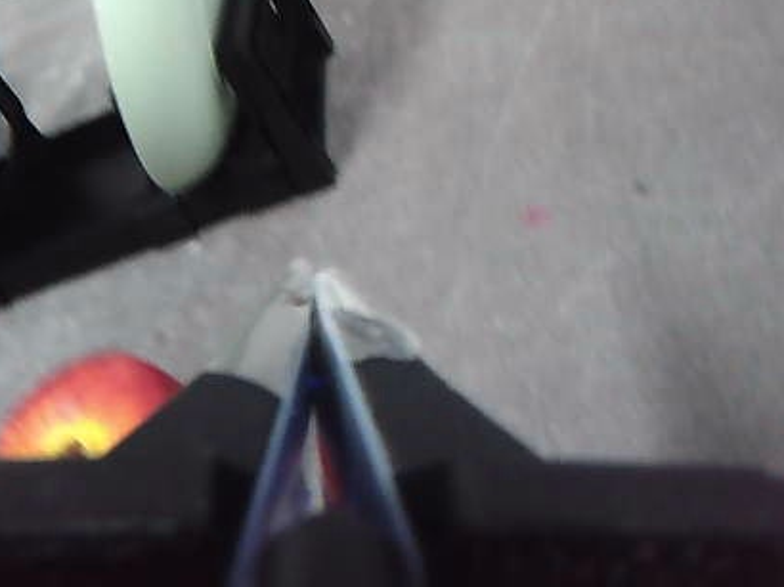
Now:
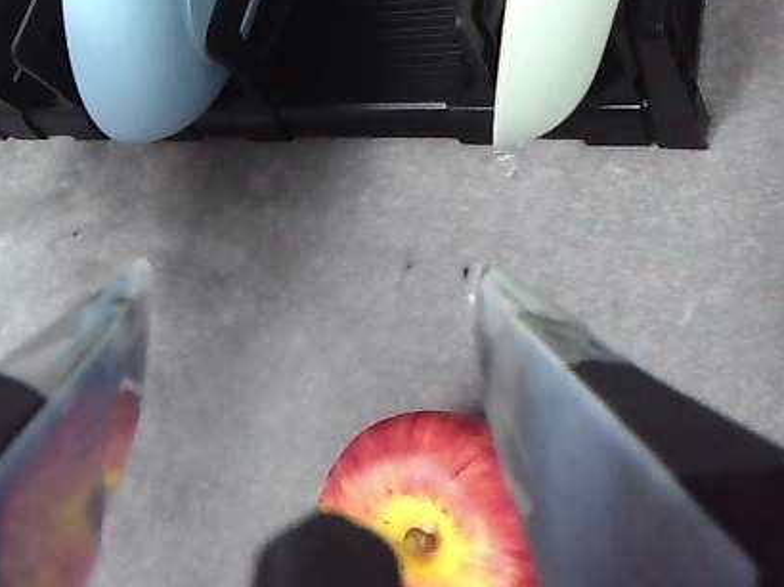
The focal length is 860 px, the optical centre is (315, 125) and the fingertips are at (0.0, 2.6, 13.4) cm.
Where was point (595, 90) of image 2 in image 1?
[235, 150]
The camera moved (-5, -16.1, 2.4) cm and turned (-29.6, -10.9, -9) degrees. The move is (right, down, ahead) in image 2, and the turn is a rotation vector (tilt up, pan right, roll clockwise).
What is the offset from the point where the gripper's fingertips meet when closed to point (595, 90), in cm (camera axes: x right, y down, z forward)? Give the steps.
Match in image 1: (235, 150)
Lens distortion: small
Without the rotation = (235, 150) rotated by (29.6, 10.9, 9) degrees = (438, -332)
Shift in y = -332 - 90 = -422 px
Pixels from centre = -332 - 125 = -457 px
Depth = (focal length · move down - pixels from centre · move ahead) / shift = (860 · (-16.1) - (-457) · 2.4) / (-422) = (-13846 - (-1096.8)) / (-422) = -12749.2 / (-422) = 30.2 cm
Right of the camera = (x - centre x) · depth / focal length = (595 - 315) · 30.2 / 860 = 9.8 cm
Down from the camera = (y - centre y) · depth / focal length = (90 - 125) · 30.2 / 860 = -1.2 cm
From the fingertips = (right, down, depth) - fingertips = (9.8, -1.2, 30.2) - (0.0, 2.6, 13.4) = (9.8, -3.8, 16.8) cm
Would closing now pinch that exact spot? no
